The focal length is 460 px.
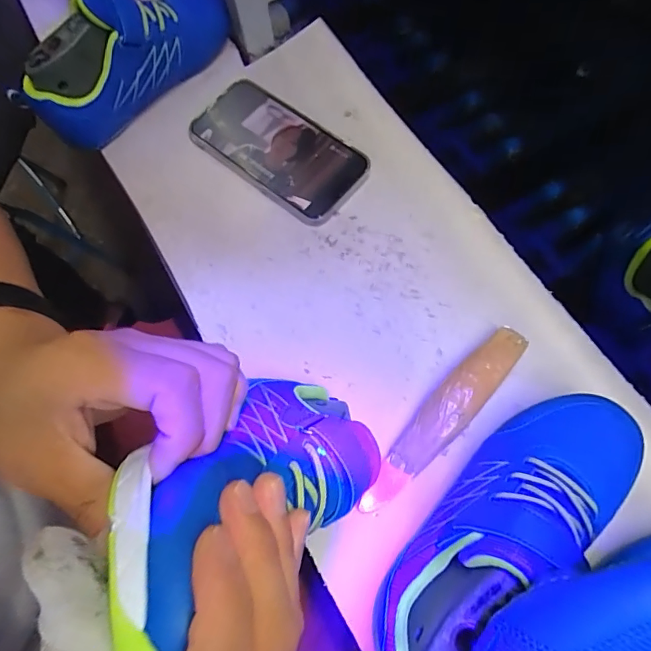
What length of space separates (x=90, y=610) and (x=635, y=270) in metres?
0.42

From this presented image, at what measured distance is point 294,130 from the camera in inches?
16.48

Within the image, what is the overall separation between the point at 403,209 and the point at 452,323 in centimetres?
11.1

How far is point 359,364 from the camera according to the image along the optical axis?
1.174ft

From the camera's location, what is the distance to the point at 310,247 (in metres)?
0.39

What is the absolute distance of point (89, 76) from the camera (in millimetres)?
390

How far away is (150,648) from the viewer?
0.462ft

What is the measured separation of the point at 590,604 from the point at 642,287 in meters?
0.28

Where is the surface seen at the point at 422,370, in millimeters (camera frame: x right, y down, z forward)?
(74, 34, 354)

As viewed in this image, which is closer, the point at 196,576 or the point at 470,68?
the point at 196,576

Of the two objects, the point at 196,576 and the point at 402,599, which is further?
the point at 402,599

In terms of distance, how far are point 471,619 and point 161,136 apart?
1.473 feet

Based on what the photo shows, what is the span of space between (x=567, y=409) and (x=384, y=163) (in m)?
0.26

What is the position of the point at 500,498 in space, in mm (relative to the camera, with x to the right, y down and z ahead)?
(99, 98, 262)

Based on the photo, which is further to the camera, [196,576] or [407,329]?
[407,329]

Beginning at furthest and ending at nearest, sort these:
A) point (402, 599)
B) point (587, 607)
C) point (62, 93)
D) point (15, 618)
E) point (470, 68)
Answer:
1. point (470, 68)
2. point (62, 93)
3. point (15, 618)
4. point (402, 599)
5. point (587, 607)

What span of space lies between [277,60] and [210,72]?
0.220 ft

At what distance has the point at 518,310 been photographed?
1.190 ft

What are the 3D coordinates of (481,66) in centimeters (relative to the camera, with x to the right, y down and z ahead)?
(19.7, -32.8, 58.6)

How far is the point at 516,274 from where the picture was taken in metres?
0.37

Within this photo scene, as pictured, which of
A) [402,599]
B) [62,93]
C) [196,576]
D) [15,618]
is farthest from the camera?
[62,93]

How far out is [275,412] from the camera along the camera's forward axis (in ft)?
0.85

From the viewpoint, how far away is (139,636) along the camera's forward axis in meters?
0.14
